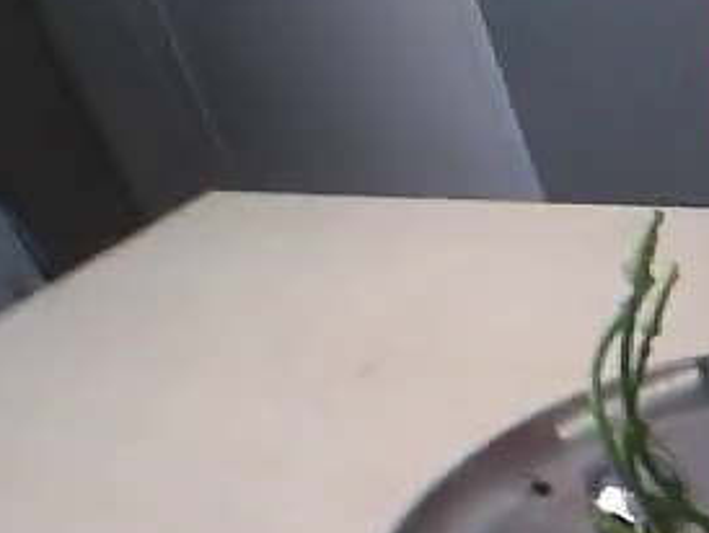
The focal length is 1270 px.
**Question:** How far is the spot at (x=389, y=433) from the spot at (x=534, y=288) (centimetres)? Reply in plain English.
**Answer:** approx 14.9 cm

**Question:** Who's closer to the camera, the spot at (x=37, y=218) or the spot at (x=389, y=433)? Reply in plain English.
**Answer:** Going with the spot at (x=389, y=433).

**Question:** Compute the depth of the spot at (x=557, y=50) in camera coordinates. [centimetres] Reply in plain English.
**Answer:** Around 98.6 cm.

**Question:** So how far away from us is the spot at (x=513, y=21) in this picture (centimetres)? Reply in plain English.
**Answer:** Around 100.4 cm.

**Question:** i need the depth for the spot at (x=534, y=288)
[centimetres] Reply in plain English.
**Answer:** 74.7 cm or so.

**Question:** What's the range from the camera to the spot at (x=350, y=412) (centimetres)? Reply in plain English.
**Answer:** That's 68.7 cm.

